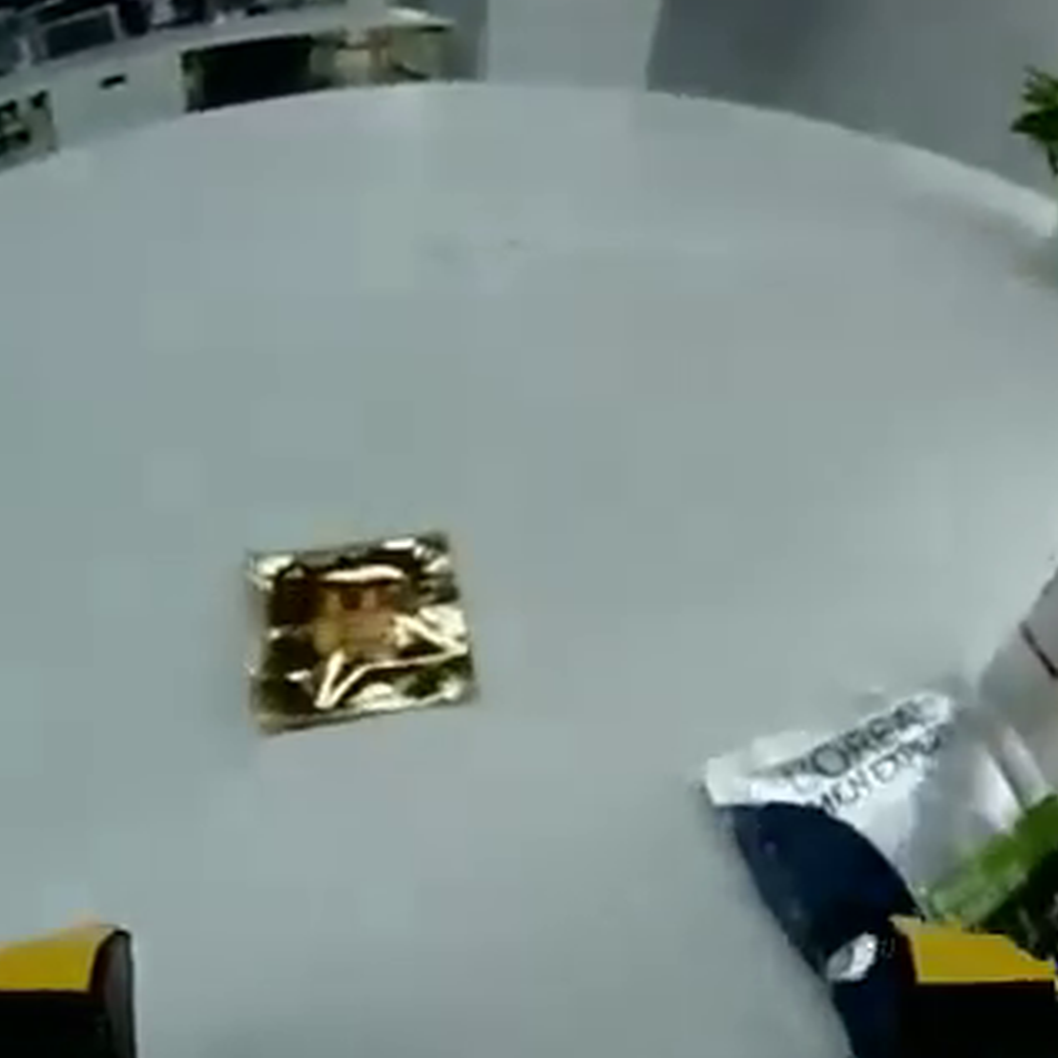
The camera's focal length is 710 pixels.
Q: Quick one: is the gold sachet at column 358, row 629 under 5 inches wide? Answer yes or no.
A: yes
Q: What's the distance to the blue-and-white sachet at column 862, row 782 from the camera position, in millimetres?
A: 178
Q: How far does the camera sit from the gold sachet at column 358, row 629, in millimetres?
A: 204
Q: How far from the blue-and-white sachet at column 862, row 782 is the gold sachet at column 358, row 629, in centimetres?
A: 15.3
